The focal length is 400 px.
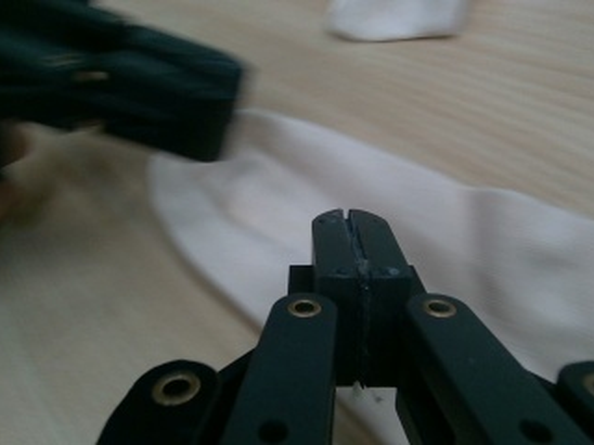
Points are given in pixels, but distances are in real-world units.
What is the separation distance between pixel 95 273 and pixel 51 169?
8.1 cm

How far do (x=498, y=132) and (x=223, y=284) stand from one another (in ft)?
0.41

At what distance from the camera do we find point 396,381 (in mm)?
76

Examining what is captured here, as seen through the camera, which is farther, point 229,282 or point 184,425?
point 229,282

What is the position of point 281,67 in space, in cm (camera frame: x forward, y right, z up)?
(21.9, -0.8, 8.4)

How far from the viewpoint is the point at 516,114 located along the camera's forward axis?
0.17 m

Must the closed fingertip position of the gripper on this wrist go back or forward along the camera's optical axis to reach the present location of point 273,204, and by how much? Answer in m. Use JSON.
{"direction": "forward", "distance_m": 0.059}

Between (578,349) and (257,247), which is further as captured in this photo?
(257,247)

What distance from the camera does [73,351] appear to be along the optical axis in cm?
15.3

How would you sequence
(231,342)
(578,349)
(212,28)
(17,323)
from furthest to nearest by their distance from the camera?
(212,28)
(17,323)
(231,342)
(578,349)

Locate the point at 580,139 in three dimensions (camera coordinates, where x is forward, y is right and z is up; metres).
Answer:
(0.151, 0.110, 0.032)

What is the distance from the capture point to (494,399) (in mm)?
49

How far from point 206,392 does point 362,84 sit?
0.572 feet

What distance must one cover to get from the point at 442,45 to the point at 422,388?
184mm

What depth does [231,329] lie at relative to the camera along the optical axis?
0.14 meters

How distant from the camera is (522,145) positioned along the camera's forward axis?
15.6 centimetres

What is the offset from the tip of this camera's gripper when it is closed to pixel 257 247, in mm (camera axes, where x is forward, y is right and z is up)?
(48, -29, -3)

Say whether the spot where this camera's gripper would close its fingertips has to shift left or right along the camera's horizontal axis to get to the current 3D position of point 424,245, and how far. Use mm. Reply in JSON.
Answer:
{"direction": "right", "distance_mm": 33}

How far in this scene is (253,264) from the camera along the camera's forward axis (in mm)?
156

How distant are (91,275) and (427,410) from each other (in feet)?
0.49

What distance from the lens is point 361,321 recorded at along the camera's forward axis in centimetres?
7.7

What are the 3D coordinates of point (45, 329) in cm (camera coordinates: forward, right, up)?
(16.2, -9.8, -4.2)

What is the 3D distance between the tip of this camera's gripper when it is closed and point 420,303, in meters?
0.04

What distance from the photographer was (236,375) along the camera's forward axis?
6.2cm

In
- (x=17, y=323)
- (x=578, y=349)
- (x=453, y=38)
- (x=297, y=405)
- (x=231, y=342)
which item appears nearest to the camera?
(x=297, y=405)

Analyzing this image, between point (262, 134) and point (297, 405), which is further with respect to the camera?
point (262, 134)

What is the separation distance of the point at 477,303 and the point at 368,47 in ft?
0.48
